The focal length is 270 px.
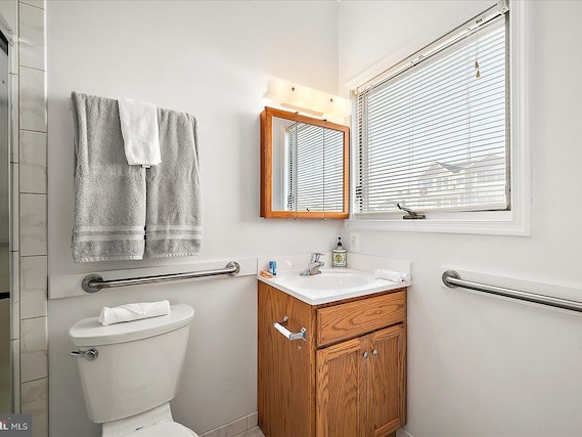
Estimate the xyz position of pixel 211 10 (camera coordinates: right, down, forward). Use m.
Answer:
(-0.42, -1.08, 1.42)

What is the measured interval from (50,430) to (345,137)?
6.54ft

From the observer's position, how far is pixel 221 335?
56.0 inches

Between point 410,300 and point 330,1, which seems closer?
point 410,300

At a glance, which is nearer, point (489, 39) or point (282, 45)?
point (489, 39)

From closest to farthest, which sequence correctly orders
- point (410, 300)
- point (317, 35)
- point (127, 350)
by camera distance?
point (127, 350) → point (410, 300) → point (317, 35)

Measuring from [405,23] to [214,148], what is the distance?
1.19 meters

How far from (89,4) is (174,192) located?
860 millimetres

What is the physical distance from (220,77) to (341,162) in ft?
2.77

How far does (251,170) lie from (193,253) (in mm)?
553

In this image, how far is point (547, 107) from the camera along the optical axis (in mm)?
945

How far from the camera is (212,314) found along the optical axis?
140 centimetres

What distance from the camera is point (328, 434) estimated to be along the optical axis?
1.12 metres

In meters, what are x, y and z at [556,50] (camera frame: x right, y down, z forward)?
(0.90, -0.57, 0.93)

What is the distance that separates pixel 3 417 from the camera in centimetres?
92

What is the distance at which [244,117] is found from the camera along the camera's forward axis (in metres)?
1.49

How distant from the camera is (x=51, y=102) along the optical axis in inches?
42.4

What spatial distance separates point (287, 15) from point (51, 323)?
1979 millimetres

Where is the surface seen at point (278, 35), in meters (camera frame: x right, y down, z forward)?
(-0.07, -1.09, 1.62)

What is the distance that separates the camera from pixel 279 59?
1.62 meters

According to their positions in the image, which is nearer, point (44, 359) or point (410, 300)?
point (44, 359)

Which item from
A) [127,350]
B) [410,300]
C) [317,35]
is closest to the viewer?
[127,350]

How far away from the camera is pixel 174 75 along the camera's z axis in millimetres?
1319
